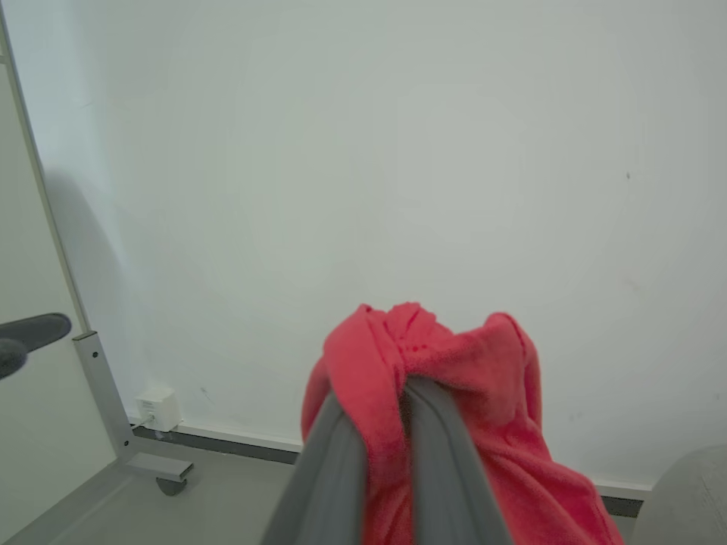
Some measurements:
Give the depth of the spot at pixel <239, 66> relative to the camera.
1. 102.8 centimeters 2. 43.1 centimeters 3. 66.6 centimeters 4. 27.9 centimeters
3.
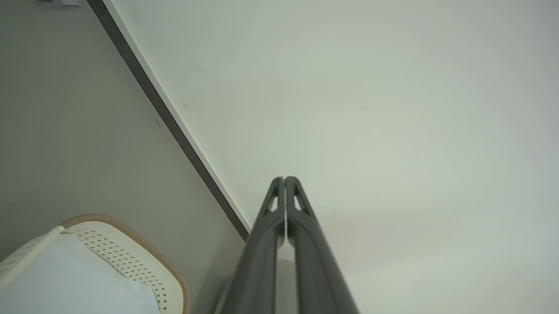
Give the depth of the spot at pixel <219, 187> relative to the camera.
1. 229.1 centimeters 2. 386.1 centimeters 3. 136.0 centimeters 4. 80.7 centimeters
4.
